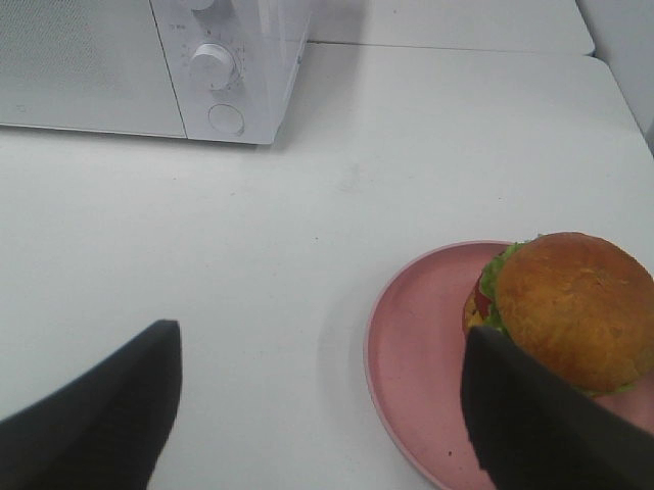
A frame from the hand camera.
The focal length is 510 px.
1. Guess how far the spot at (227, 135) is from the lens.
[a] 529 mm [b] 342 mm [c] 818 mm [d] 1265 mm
a
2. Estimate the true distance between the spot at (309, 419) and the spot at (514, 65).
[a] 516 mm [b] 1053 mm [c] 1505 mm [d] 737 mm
a
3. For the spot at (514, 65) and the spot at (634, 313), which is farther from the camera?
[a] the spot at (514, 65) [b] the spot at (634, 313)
a
